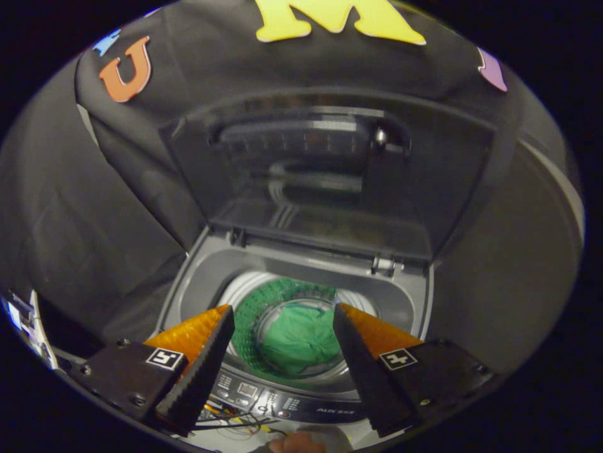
Operator: Estimate how far from the lens the washing machine near (414, 296) is. I need it in inches. Answer in a sentence.
Robot: The washing machine near (414, 296) lies at roughly 9.6 in from the camera.
Operator: Point (429, 129) — depth in inches? Answer in a sentence.
Robot: The camera's distance to point (429, 129) comes out to 5.2 in.
Operator: Compute the depth of point (323, 267) in camera coordinates. I need it in inches. Answer in a sentence.
Robot: The camera's distance to point (323, 267) comes out to 11.0 in.
Operator: Find the difference in distance from the camera, point (122, 177) versus point (208, 334). I need it in inches. Answer in a sentence.
Robot: From the camera, point (122, 177) is more distant than point (208, 334) by 21.3 in.
Operator: What distance separates point (367, 190) from the camera in inches? Answer in a sentence.
Robot: The camera's distance to point (367, 190) comes out to 8.4 in.
Operator: What's the distance to point (296, 245) from the camera position in inches? Answer in a sentence.
Robot: The image puts point (296, 245) at a depth of 12.1 in.
Operator: How far off is point (434, 234) from whoever took this picture in inches? Answer in a sentence.
Robot: Measured from the camera, point (434, 234) is 9.0 in away.
Operator: how far is the washing machine near (414, 296) from point (367, 190) in real life
I need it in inches. Answer in a sentence.
Robot: The distance separating point (367, 190) and the washing machine near (414, 296) is roughly 7.3 in.
